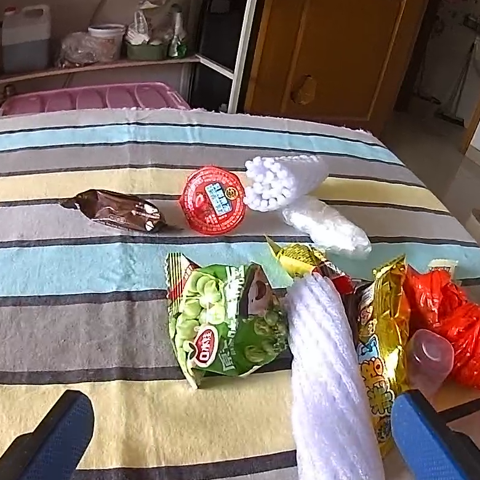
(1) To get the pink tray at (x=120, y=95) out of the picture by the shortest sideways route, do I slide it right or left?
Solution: Left.
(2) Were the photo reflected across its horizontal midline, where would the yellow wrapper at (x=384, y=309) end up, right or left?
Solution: Right.
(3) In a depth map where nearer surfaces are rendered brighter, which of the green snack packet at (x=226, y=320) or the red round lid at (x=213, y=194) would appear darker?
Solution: The red round lid.
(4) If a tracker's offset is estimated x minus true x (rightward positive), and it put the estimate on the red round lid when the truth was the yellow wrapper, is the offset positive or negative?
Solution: Negative.
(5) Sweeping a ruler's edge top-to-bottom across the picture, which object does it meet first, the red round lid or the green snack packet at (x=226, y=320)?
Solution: The red round lid.
